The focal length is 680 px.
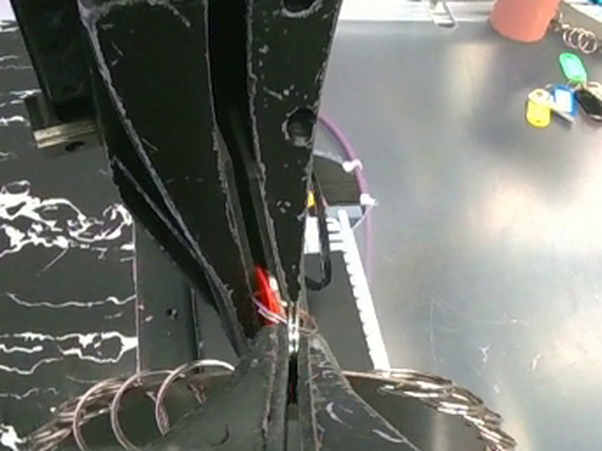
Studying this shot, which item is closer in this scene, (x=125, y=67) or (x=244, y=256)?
(x=125, y=67)

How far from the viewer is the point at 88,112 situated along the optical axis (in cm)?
19.1

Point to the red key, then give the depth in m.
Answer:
[266, 292], 0.171 m

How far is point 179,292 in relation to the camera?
0.502 m

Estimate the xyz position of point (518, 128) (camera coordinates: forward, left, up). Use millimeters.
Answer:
(666, -211, 94)

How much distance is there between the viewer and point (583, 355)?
1.649ft

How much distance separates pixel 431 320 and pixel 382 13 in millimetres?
401

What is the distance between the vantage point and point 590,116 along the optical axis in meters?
0.690

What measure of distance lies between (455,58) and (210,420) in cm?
69.0

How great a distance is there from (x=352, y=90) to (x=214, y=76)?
0.529 m

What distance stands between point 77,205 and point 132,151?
1.255ft

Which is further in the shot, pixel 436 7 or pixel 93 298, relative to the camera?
pixel 436 7

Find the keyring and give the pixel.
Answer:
[445,401]

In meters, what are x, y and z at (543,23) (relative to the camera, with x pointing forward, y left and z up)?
(0.758, -0.266, 0.222)

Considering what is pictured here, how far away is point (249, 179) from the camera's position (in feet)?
0.519

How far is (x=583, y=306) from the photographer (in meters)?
0.533

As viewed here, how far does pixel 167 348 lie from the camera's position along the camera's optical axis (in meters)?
0.470

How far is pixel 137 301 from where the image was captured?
49.0cm
